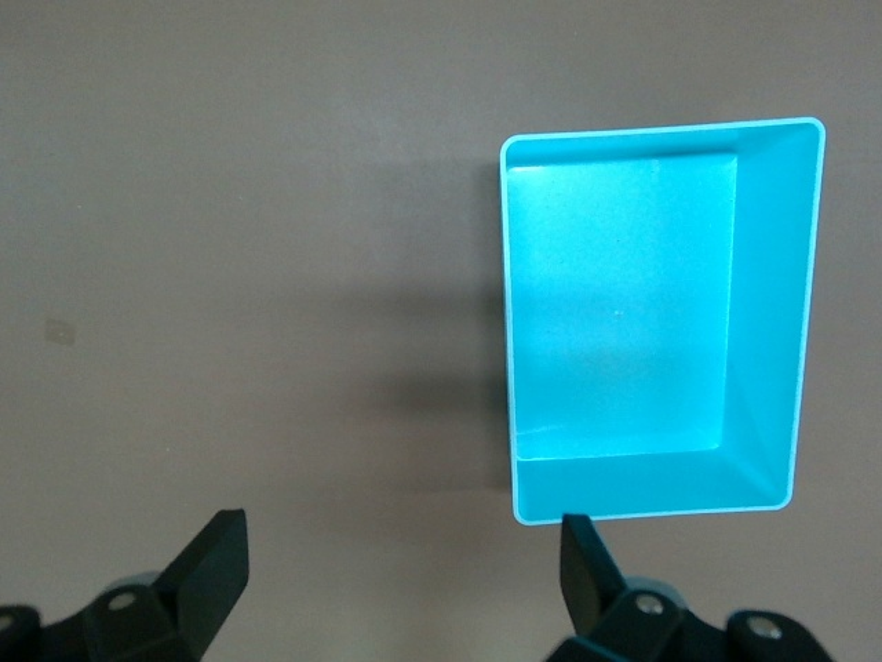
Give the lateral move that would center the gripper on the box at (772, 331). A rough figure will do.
30 cm to the right

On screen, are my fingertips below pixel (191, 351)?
Yes

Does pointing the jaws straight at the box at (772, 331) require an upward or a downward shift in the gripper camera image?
Up

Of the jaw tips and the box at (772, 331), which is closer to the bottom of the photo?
The jaw tips

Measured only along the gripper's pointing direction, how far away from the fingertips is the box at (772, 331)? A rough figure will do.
~30 cm

